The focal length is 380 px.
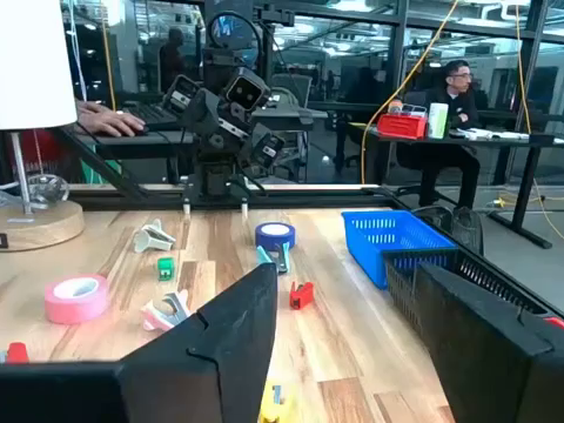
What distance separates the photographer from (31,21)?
502 millimetres

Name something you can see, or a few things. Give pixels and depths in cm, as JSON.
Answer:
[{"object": "table", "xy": [320, 317], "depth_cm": 42.6}]

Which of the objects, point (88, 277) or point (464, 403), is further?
point (88, 277)

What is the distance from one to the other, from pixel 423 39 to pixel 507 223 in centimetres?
192.4

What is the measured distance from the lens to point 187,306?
1.441ft

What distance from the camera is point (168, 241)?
58.5 centimetres

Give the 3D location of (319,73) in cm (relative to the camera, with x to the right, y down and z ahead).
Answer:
(35.1, -128.5, 350.8)

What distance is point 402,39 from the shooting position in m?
3.42

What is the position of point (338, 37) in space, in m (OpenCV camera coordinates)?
(0.527, -1.598, 3.429)

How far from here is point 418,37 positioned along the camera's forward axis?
3.55 metres

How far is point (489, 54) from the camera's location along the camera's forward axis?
3657 mm

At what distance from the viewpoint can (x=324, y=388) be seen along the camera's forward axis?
326 millimetres

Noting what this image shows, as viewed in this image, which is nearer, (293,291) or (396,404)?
(396,404)

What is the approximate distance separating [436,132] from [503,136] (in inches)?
22.07

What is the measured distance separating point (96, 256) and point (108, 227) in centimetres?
11.5

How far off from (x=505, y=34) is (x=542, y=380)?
178.84 inches

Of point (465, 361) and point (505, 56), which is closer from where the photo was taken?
point (465, 361)

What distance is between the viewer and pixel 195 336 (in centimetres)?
6.6
